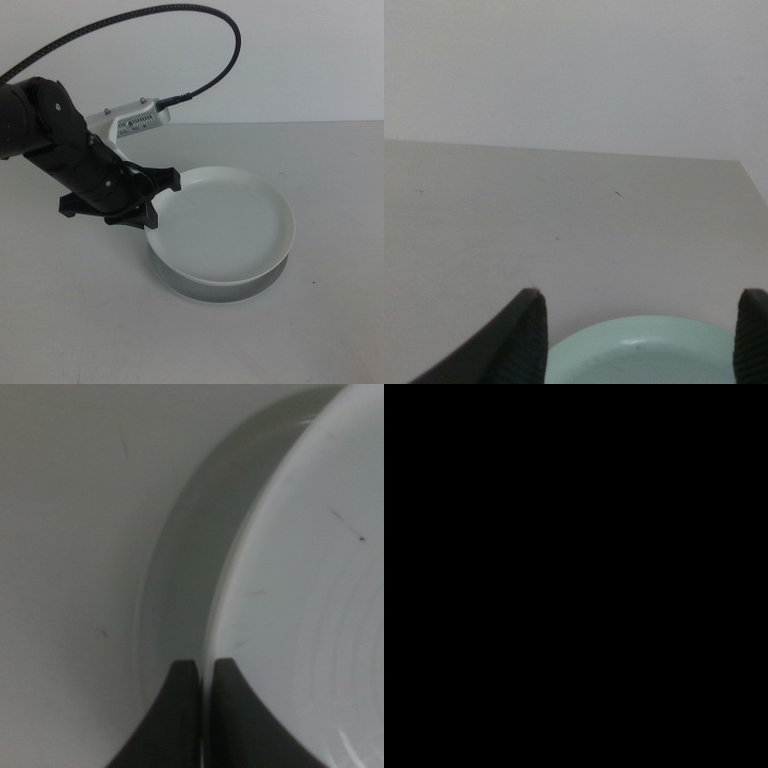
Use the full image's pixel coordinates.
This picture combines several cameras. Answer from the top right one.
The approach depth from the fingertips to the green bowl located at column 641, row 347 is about 173 mm.
